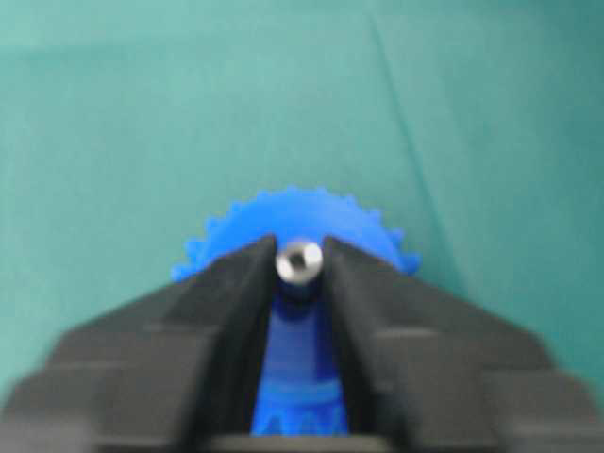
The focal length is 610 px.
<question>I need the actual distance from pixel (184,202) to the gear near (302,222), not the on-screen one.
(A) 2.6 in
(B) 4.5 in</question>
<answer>A</answer>
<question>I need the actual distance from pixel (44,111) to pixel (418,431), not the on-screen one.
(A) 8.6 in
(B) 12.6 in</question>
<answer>A</answer>
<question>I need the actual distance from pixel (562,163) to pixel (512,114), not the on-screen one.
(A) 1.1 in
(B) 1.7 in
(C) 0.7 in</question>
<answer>A</answer>
